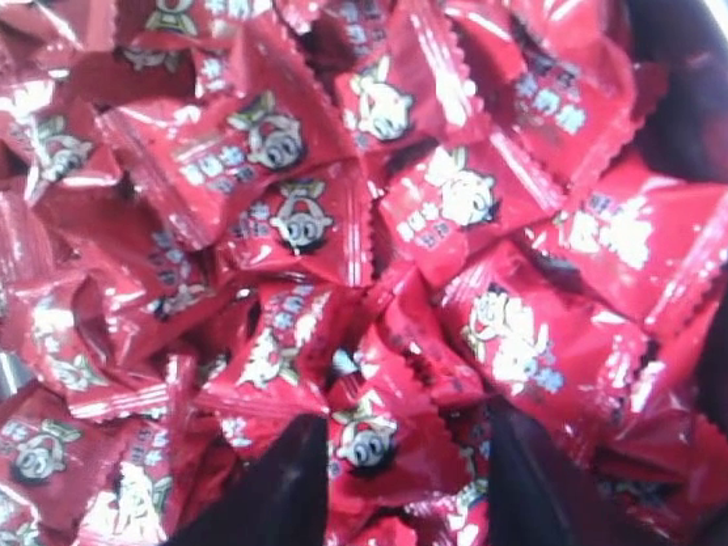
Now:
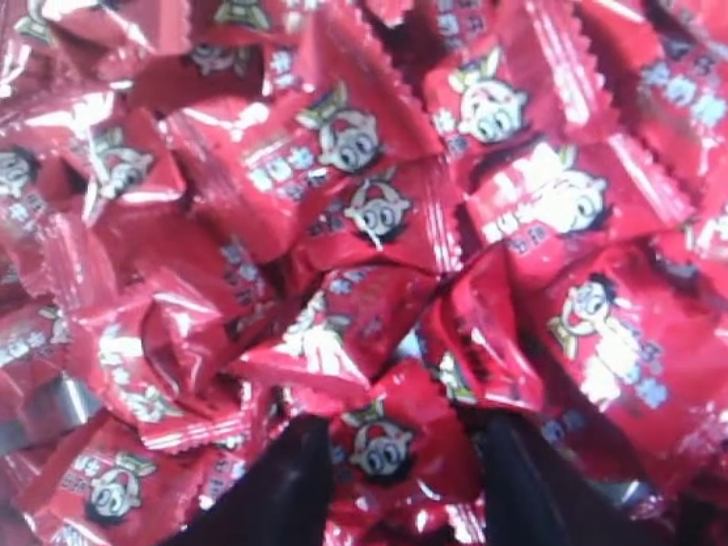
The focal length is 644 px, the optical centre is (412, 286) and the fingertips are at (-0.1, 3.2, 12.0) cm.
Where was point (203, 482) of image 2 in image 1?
[125, 450]
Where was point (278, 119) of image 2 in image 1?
[210, 121]
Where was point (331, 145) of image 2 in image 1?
[259, 146]
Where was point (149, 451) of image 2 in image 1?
[76, 419]
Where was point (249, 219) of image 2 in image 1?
[180, 209]
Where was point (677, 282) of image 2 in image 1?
[555, 277]
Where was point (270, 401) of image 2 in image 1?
[193, 375]
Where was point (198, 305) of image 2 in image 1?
[126, 282]
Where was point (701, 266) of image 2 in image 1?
[570, 259]
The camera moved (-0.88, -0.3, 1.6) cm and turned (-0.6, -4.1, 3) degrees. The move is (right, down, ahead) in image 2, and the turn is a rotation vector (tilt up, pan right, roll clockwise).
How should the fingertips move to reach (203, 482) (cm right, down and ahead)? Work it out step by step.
In image 1: (125, 450)
Lens distortion: small
With the camera's turn undone = (125, 450) rotated by (0.6, 4.1, -3) degrees = (188, 452)
Disparity in y = 452 - 482 = -30 px
Pixels from centre = 452 - 286 = 166 px
Depth = (focal length · move down - pixels from centre · move ahead) / disparity = (644 · (-0.3) - 166 · 1.6) / (-30) = (-193.2 - 265.6) / (-30) = -458.8 / (-30) = 15.3 cm
Right of the camera = (x - centre x) · depth / focal length = (203 - 412) · 15.3 / 644 = -5.0 cm
Down from the camera = (y - centre y) · depth / focal length = (482 - 286) · 15.3 / 644 = 4.7 cm
From the fingertips = (right, down, depth) - fingertips = (-5.0, 4.7, 15.3) - (-0.1, 3.2, 12.0) = (-4.9, 1.5, 3.3) cm
Between the fingers? no
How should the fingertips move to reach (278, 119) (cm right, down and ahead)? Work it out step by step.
In image 1: (210, 121)
Lens distortion: small
With the camera's turn undone = (210, 121) rotated by (0.6, 4.1, -3) degrees = (251, 127)
Disparity in x = 251 - 278 = -27 px
Pixels from centre = 251 - 412 = -161 px
Depth = (focal length · move right - pixels from centre · move ahead) / disparity = (644 · (-0.88) - (-161) · 1.6) / (-27) = (-566.72 - (-257.6)) / (-27) = -309.12 / (-27) = 11.4 cm
Right of the camera = (x - centre x) · depth / focal length = (278 - 412) · 11.4 / 644 = -2.4 cm
Down from the camera = (y - centre y) · depth / focal length = (119 - 286) · 11.4 / 644 = -3.0 cm
From the fingertips = (right, down, depth) - fingertips = (-2.4, -3.0, 11.4) - (-0.1, 3.2, 12.0) = (-2.3, -6.2, -0.6) cm
Between the fingers? no
